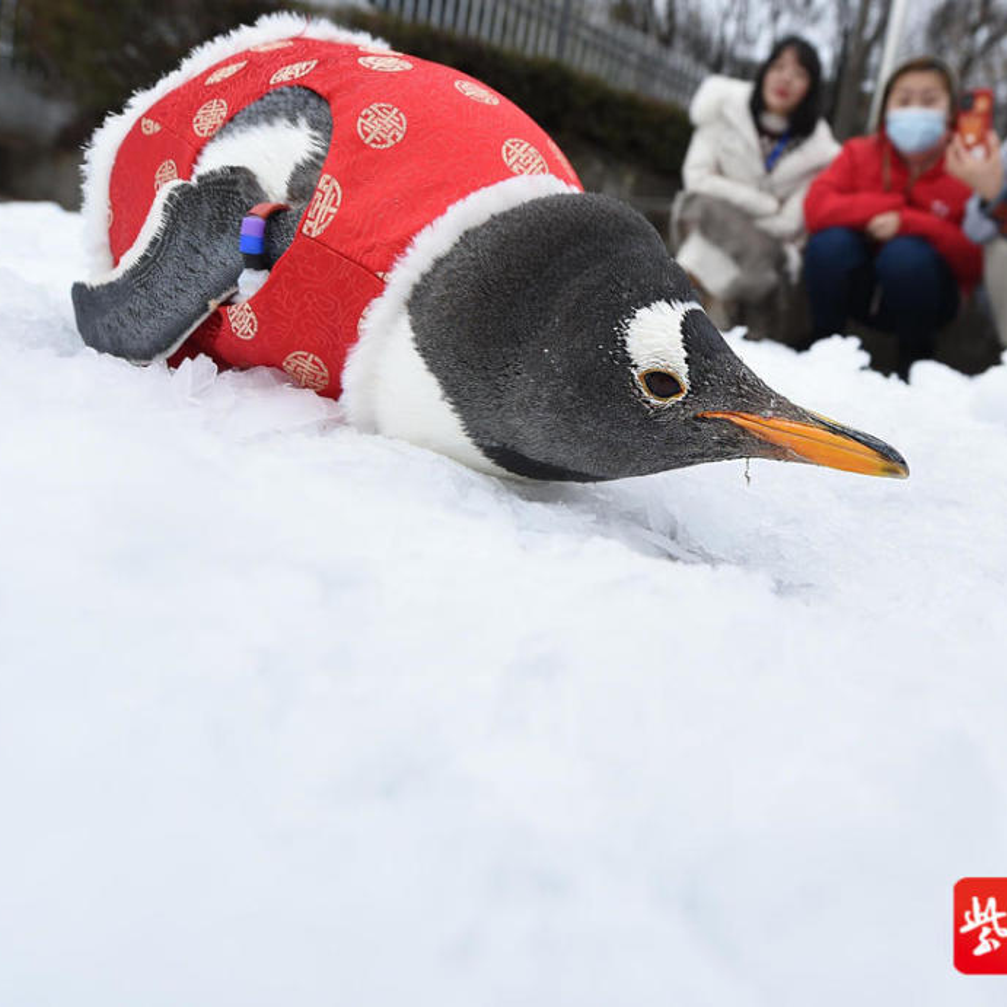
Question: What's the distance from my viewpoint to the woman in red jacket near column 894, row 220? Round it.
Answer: 11 feet

